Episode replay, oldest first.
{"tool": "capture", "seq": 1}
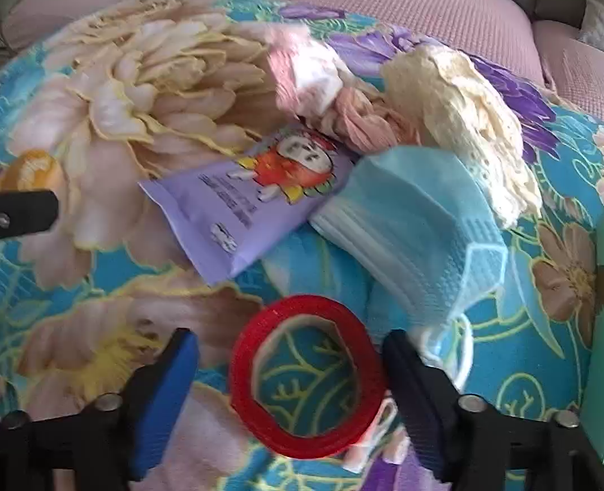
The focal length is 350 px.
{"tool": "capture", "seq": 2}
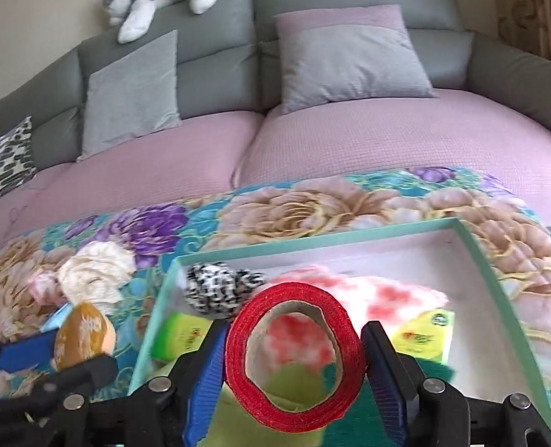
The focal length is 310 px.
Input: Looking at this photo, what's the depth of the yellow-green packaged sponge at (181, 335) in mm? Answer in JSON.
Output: {"result_mm": 232}
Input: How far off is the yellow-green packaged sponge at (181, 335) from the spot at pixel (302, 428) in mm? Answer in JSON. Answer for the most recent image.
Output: {"result_mm": 169}
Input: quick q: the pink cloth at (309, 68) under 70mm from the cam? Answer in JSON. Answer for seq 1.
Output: {"result": false}
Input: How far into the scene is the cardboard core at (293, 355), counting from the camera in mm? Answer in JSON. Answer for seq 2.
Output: {"result_mm": 199}
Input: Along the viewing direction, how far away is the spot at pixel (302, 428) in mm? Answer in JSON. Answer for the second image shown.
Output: {"result_mm": 89}
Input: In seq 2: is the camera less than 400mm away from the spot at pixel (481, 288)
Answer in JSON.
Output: {"result": true}
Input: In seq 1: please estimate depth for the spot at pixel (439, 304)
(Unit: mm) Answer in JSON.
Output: {"result_mm": 91}
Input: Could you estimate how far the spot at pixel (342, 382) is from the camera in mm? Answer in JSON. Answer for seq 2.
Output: {"result_mm": 95}
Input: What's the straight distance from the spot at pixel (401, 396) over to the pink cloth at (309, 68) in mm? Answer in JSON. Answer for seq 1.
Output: {"result_mm": 136}
